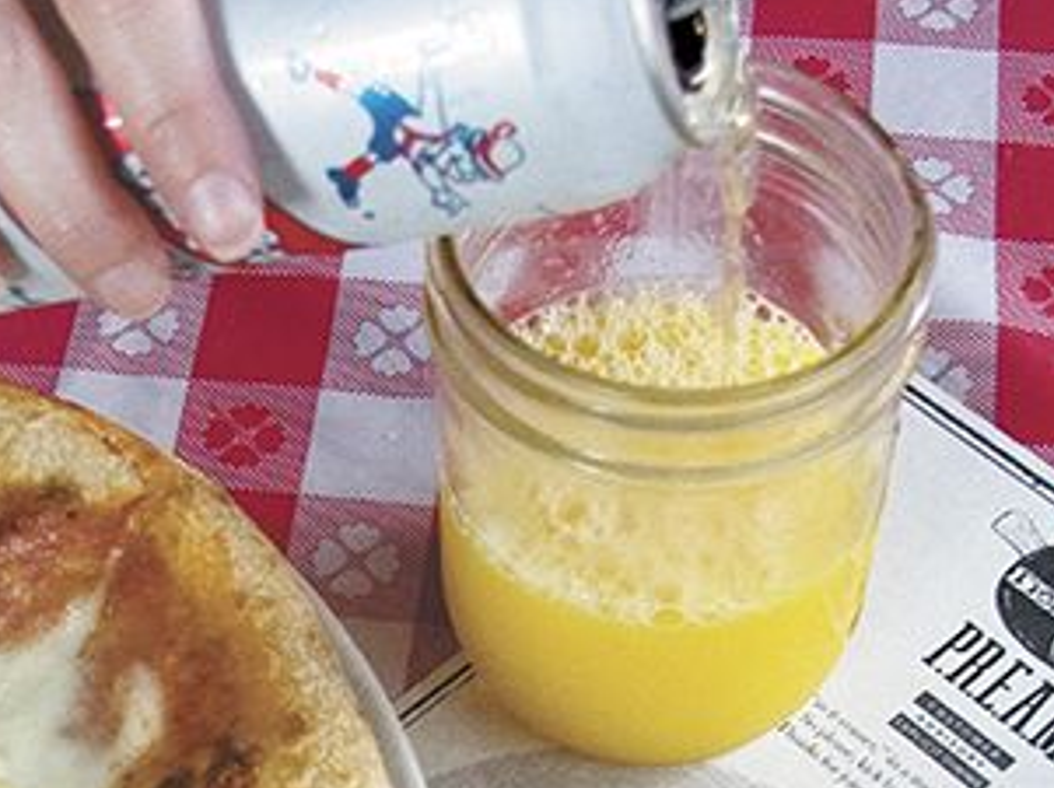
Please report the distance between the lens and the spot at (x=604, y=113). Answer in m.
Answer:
Looks like 0.496 metres.
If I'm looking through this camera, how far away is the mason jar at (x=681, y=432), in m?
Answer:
Around 0.579 metres.
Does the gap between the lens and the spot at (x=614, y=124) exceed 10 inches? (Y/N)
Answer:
Y
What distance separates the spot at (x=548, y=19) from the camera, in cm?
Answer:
That's 48.6 centimetres.
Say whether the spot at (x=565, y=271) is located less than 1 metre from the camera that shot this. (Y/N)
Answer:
Y
